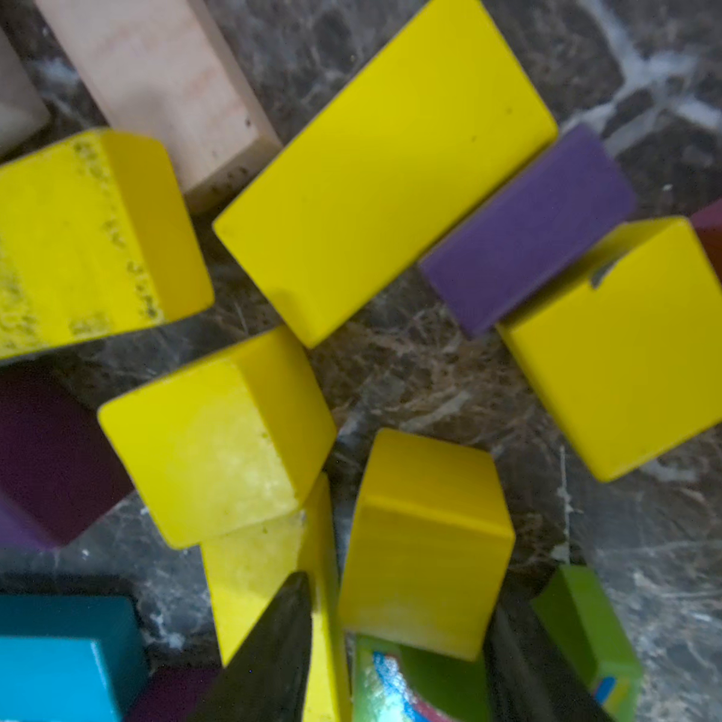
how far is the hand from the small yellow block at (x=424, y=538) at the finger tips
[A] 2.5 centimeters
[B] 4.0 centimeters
A
